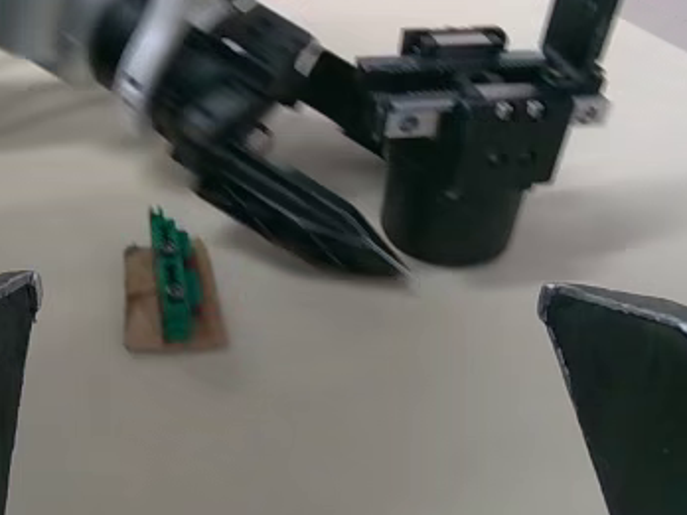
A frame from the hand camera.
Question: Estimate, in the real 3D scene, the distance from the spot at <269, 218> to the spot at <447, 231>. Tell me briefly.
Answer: They're about 5.8 centimetres apart.

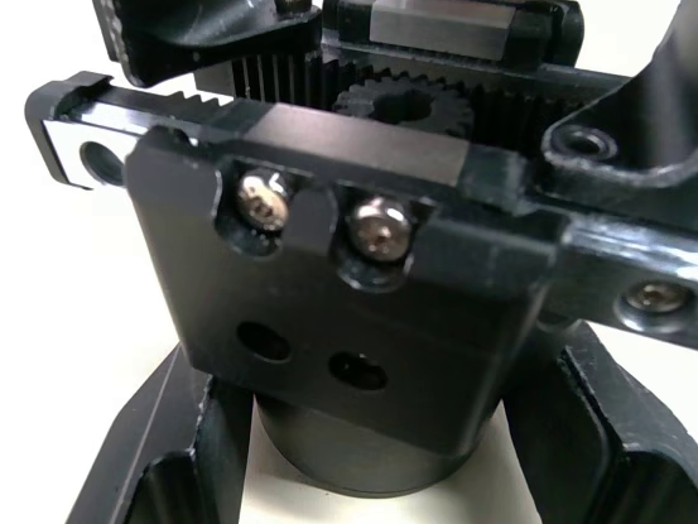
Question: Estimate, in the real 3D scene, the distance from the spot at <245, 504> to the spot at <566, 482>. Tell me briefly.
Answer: They're about 5.2 centimetres apart.

